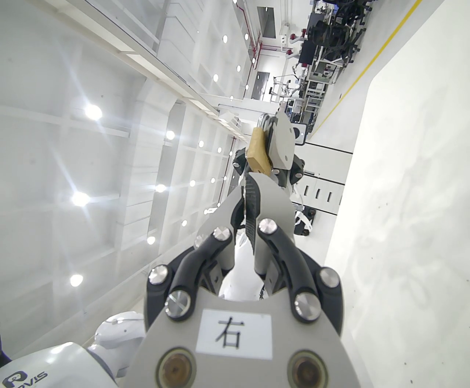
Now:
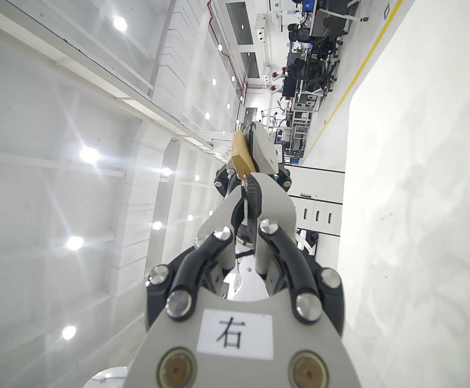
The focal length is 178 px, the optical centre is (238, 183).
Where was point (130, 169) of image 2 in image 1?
[134, 129]
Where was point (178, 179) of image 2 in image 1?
[182, 143]
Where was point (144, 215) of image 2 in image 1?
[148, 177]
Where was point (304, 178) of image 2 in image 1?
[310, 155]
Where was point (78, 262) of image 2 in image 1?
[85, 216]
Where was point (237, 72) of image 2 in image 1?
[252, 29]
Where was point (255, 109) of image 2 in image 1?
[267, 74]
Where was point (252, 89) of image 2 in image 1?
[266, 50]
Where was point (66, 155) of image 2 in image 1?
[69, 112]
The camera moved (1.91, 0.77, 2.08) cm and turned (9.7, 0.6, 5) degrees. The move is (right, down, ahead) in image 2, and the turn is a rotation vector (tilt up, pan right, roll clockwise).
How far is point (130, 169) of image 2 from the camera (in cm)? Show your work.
Same point in image 1: (134, 129)
Lens distortion: small
Without the rotation = (134, 129) rotated by (-9.7, -0.6, -5) degrees = (132, 169)
Parallax in x = 132 - 130 = 2 px, too small to triangulate
Depth ≈ 328.6 cm
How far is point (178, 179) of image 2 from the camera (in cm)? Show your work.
Same point in image 1: (182, 143)
Lens distortion: small
Without the rotation = (182, 143) rotated by (-9.7, -0.6, -5) degrees = (179, 179)
Parallax in x = 179 - 178 = 1 px, too small to triangulate
Depth ≈ 447.9 cm
